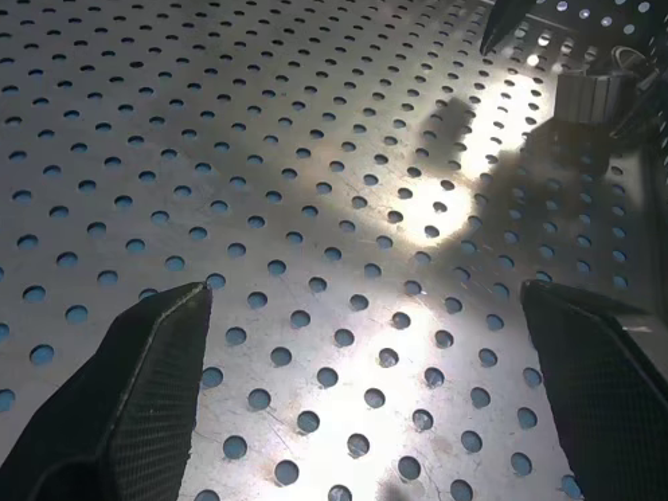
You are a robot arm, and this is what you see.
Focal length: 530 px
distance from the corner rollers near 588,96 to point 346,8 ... 14.4 cm
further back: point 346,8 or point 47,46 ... point 346,8
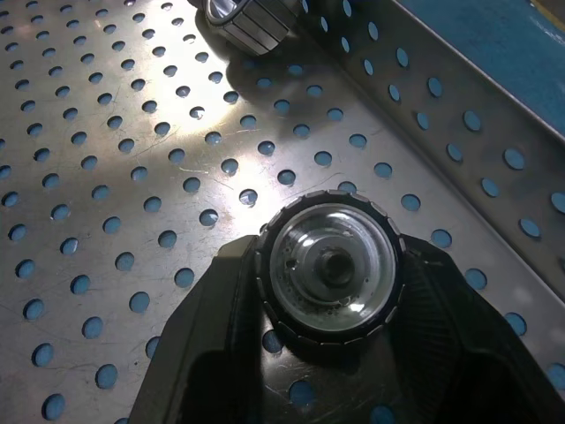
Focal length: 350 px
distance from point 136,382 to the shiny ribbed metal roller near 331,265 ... 6.2 cm
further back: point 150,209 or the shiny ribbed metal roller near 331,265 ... point 150,209
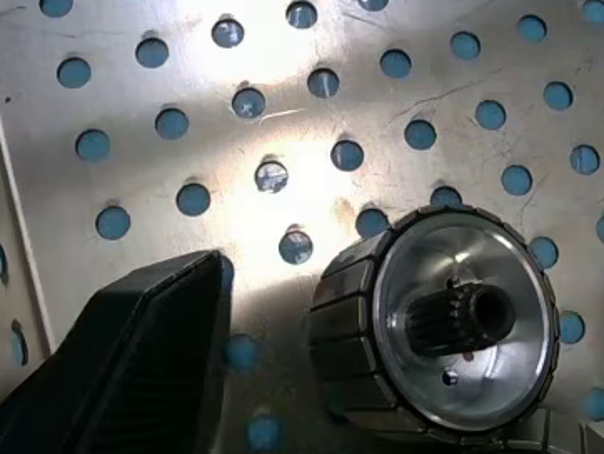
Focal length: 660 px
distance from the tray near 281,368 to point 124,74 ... 5.9 cm
